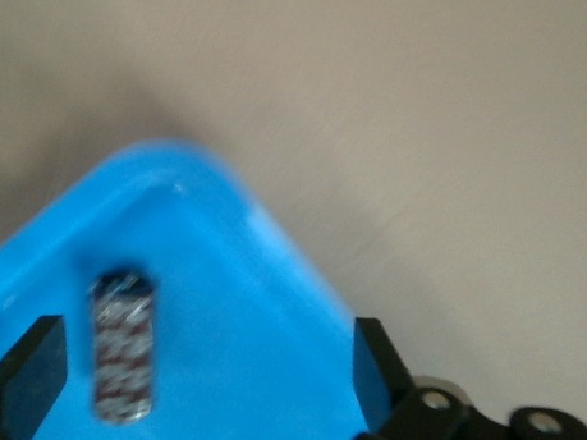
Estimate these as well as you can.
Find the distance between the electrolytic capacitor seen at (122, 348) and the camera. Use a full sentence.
The electrolytic capacitor seen at (122, 348) sits 21.9 centimetres from the camera.
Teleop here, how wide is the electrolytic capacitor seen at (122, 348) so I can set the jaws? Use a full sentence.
Width-wise, the electrolytic capacitor seen at (122, 348) comes in at 2.6 centimetres.
